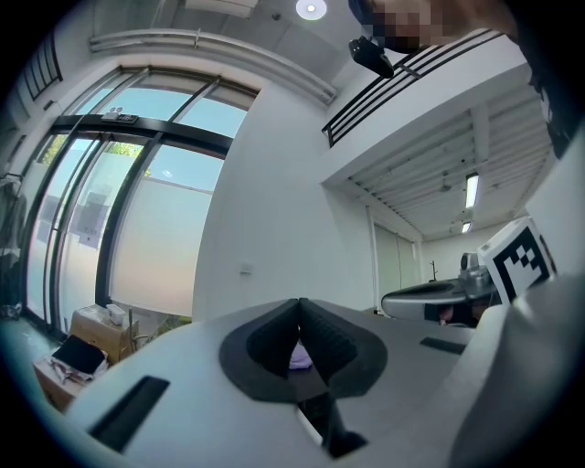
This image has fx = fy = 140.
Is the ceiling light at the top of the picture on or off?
Switched on
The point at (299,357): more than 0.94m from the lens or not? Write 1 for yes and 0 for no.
0
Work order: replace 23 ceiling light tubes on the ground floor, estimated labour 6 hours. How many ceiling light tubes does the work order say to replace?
The work order says to replace 23 ceiling light tubes.
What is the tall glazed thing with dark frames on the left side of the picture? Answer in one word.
Window
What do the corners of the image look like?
Dark, with a rounded fisheye edge
